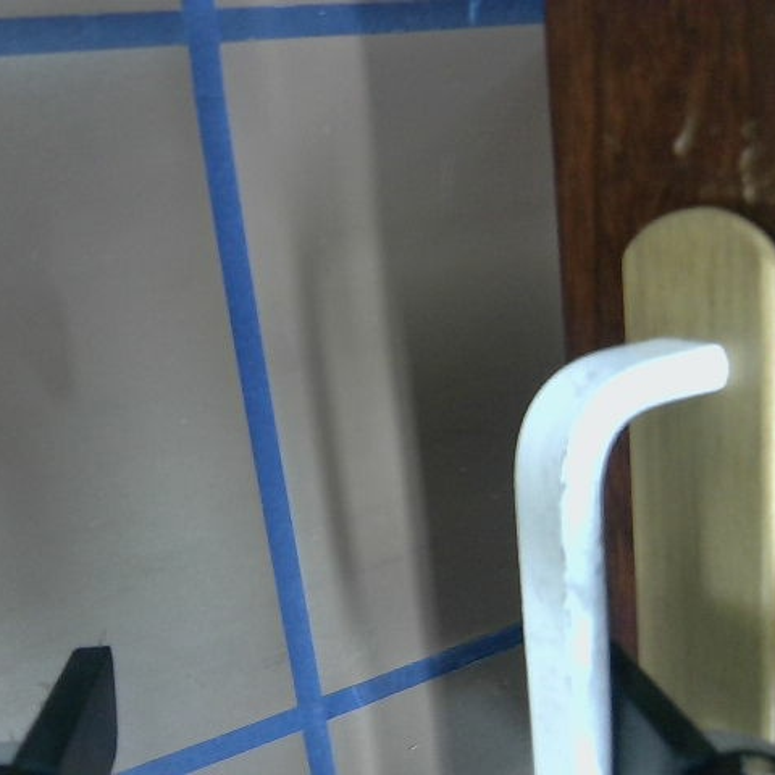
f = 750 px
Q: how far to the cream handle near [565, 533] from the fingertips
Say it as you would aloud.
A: six centimetres
